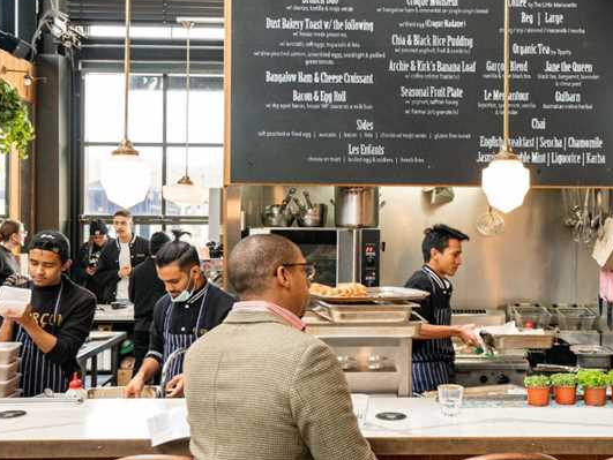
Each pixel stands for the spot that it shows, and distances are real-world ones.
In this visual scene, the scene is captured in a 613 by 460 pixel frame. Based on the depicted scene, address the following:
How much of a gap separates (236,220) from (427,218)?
2358mm

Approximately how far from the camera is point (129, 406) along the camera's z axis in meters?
2.97

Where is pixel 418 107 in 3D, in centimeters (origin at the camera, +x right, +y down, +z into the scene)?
(55, -60, 361)

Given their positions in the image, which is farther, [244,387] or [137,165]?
[137,165]

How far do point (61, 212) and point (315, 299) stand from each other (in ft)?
18.5

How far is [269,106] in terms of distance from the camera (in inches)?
143

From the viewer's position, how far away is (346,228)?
5353 mm

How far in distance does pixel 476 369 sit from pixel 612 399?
1.68 metres

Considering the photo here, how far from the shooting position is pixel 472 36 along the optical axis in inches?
141

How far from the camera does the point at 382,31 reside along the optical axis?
3.62 meters

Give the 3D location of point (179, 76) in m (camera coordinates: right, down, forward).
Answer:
(-1.48, -1.81, 8.91)

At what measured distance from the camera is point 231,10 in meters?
3.62

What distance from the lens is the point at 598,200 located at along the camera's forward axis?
16.1 ft

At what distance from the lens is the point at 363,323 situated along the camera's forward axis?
3257 millimetres

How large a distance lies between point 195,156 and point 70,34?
1896 mm

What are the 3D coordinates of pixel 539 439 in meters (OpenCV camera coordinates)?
(0.77, 0.69, 2.42)

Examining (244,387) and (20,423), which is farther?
(20,423)

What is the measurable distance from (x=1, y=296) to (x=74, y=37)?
591cm

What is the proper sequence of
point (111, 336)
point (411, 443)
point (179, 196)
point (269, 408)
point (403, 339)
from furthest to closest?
point (179, 196) > point (111, 336) > point (403, 339) > point (411, 443) > point (269, 408)

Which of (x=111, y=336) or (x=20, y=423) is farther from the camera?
(x=111, y=336)

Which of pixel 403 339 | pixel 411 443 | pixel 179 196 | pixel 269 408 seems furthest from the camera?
pixel 179 196

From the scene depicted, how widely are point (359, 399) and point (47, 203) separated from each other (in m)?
6.27

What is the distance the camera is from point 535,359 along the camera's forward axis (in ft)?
16.3
